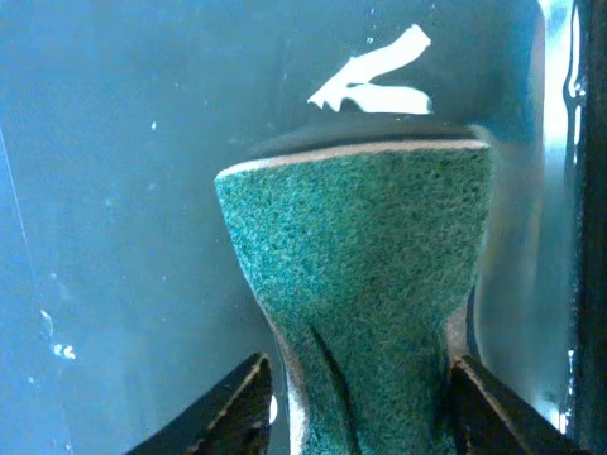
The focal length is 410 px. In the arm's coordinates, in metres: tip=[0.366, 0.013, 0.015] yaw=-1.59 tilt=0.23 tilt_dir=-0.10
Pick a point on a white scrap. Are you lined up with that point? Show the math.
White scrap: pixel (369, 73)
Going straight down, the gripper lands at: (358, 376)
Error right in the image ≈ 0.003 m
Error up in the image ≈ 0.069 m
Image right, in the arm's axes = (cos(yaw), sin(yaw)) = (cos(-1.59), sin(-1.59)) = (-0.019, -1.000)
Image up, in the arm's axes = (-sin(yaw), cos(yaw)) = (1.000, -0.019)
Move = error right × image right + error up × image up = 0.003 × (-0.019, -1.000) + 0.069 × (1.000, -0.019) = (0.069, -0.004) m
Goal = tip + move = (0.366, 0.013) + (0.069, -0.004) = (0.435, 0.009) m
Distance to move = √(0.069² + (-0.004)²) = 0.069 m
Lined up (within 0.02 m)? 0.069 ≥ 0.02, so no
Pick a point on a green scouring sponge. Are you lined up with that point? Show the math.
Green scouring sponge: pixel (363, 240)
Going straight down, the gripper lands at: (358, 376)
Error right in the image ≈ 0.000 m
Error up in the image ≈ 0.034 m
Image right, in the arm's axes = (cos(yaw), sin(yaw)) = (cos(-1.59), sin(-1.59)) = (-0.019, -1.000)
Image up, in the arm's axes = (-sin(yaw), cos(yaw)) = (1.000, -0.019)
Move = error right × image right + error up × image up = 0.000 × (-0.019, -1.000) + 0.034 × (1.000, -0.019) = (0.034, -0.001) m
Goal = tip + move = (0.366, 0.013) + (0.034, -0.001) = (0.400, 0.012) m
Distance to move = √(0.034² + (-0.001)²) = 0.034 m
Lined up (within 0.02 m)? 0.034 ≥ 0.02, so no
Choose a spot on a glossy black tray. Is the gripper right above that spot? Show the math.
Glossy black tray: pixel (109, 190)
Going straight down, the gripper lands at: (358, 376)
Error right in the image ≈ -0.065 m
Error up in the image ≈ 0.041 m
Image right, in the arm's axes = (cos(yaw), sin(yaw)) = (cos(-1.59), sin(-1.59)) = (-0.019, -1.000)
Image up, in the arm's axes = (-sin(yaw), cos(yaw)) = (1.000, -0.019)
Move = error right × image right + error up × image up = -0.065 × (-0.019, -1.000) + 0.041 × (1.000, -0.019) = (0.042, 0.064) m
Goal = tip + move = (0.366, 0.013) + (0.042, 0.064) = (0.408, 0.077) m
Distance to move = √(0.042² + 0.064²) = 0.077 m
Lined up (within 0.02 m)? 0.077 ≥ 0.02, so no
